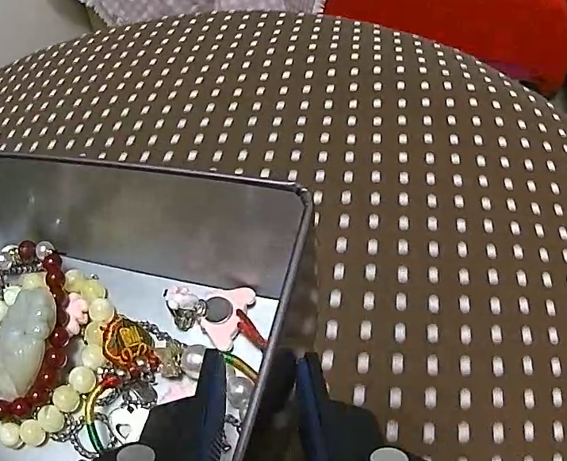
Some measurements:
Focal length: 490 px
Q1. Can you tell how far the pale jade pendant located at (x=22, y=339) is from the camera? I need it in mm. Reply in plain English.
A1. It's roughly 153 mm from the lens.

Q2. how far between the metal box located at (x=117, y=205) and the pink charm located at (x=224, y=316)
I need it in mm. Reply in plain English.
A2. It's about 51 mm.

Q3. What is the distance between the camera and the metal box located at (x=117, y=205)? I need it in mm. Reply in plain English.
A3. That's 141 mm.

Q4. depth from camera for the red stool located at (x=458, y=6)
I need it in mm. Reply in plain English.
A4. Its depth is about 1113 mm.

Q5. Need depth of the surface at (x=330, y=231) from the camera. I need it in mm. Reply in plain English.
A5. Its depth is about 191 mm.

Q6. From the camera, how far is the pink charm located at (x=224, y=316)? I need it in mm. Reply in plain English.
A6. Looks like 162 mm.

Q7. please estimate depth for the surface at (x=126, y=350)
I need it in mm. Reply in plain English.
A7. Looks like 156 mm.

